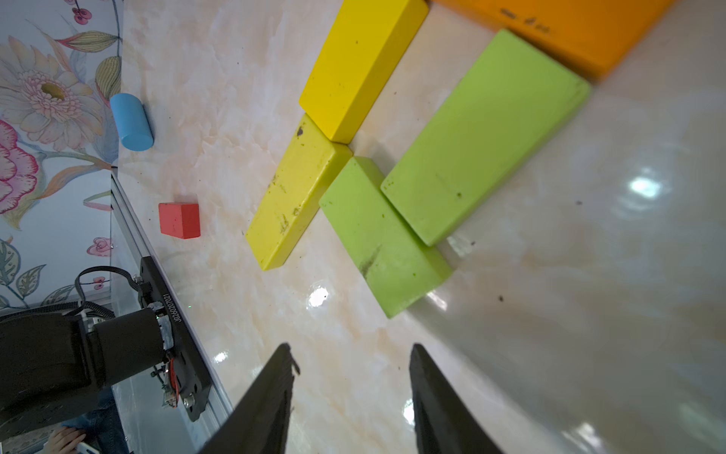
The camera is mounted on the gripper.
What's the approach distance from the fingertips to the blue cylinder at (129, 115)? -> The approach-axis offset between the TCP and the blue cylinder at (129, 115) is 23.9 cm.
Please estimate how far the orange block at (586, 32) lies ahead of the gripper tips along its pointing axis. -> The remaining forward travel before the fingers are even with the orange block at (586, 32) is 1.5 cm.
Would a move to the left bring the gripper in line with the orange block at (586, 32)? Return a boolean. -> false
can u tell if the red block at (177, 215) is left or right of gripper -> Compared with the jaws, the red block at (177, 215) is off to the left.
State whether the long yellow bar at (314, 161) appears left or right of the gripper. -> Relative to the end effector, the long yellow bar at (314, 161) falls on the left.
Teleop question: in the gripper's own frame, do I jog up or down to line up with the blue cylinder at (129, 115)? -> For pointing at the blue cylinder at (129, 115), the required vertical shift in the tool frame is up.
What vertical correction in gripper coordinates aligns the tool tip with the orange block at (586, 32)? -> The up/down move of the end effector in its own frame that lines it up with the orange block at (586, 32) is 9.9 cm up.
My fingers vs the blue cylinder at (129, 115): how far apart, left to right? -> Compared with the fingertips, the blue cylinder at (129, 115) sits off to the side by 25.7 cm left.
